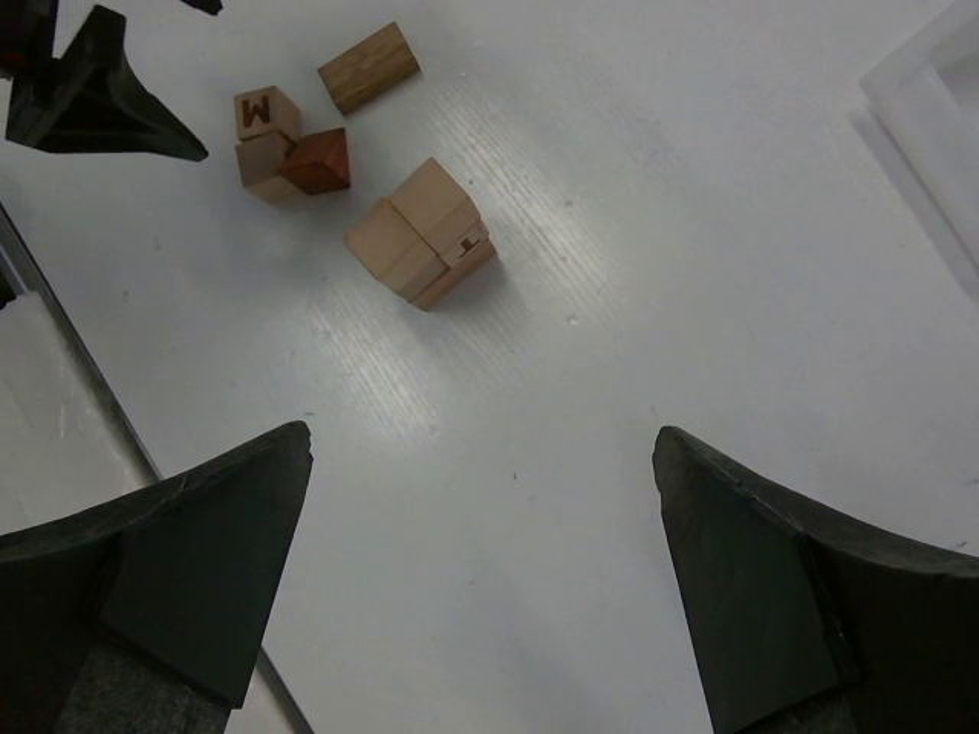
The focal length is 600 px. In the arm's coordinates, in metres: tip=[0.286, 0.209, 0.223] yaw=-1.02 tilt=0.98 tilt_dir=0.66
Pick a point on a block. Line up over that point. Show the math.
Block: at (383, 60)
Where the gripper would land: (554, 430)
Gap right in the picture ≈ -0.104 m
Gap up in the picture ≈ 0.233 m
Picture right, in the arm's axes = (cos(yaw), sin(yaw)) = (cos(-1.02), sin(-1.02)) = (0.523, -0.852)
Picture up, in the arm's axes = (-sin(yaw), cos(yaw)) = (0.852, 0.523)
Move = gap right × picture right + gap up × picture up = -0.104 × (0.523, -0.852) + 0.233 × (0.852, 0.523) = (0.144, 0.210) m
Goal = tip + move = (0.286, 0.209) + (0.144, 0.210) = (0.430, 0.419) m
Length of the move = √(0.144² + 0.210²) = 0.255 m
Already lined up (within 0.02 m)? 0.255 ≥ 0.02, so no
